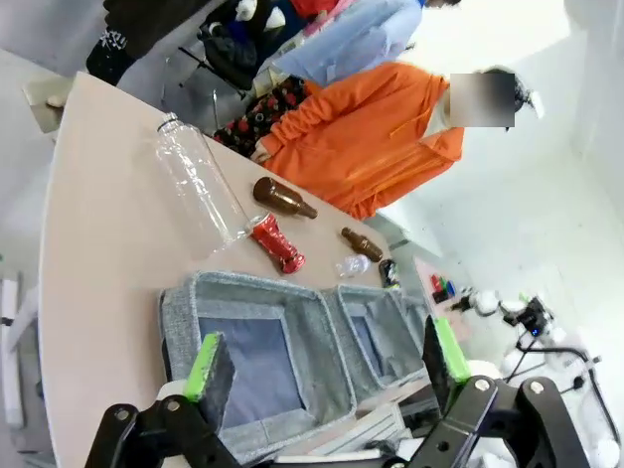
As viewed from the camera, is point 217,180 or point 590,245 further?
point 590,245

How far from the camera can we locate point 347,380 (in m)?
0.548

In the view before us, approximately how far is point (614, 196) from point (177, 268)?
11.467 ft

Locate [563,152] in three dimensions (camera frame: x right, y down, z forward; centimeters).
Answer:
(237.3, -77.5, 275.2)

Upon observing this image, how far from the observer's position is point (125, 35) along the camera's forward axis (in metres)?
1.011

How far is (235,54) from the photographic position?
190.0 cm

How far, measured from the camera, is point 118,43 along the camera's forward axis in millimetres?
1040

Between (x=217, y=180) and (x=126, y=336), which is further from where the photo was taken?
(x=217, y=180)

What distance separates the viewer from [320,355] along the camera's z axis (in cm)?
58.7

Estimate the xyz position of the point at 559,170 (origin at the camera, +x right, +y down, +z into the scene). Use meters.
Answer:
(2.290, -0.594, 2.742)

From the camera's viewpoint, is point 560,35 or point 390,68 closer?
point 390,68

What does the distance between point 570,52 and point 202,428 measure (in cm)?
339.4

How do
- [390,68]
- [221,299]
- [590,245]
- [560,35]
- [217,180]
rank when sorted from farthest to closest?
[590,245] > [560,35] > [390,68] > [217,180] > [221,299]

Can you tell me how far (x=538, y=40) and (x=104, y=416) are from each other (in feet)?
10.274

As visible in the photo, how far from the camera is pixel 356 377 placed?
60.1 cm

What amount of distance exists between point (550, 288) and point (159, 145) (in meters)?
3.091

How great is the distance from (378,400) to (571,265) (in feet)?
8.797

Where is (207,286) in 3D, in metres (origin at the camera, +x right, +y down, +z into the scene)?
(-0.134, 0.067, 0.445)

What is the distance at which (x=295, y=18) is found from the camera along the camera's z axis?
2245 mm

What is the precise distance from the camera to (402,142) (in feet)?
3.388

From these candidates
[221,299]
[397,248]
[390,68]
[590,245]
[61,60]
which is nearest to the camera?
[221,299]

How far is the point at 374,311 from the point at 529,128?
2.719 m

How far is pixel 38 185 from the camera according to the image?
39.49 inches
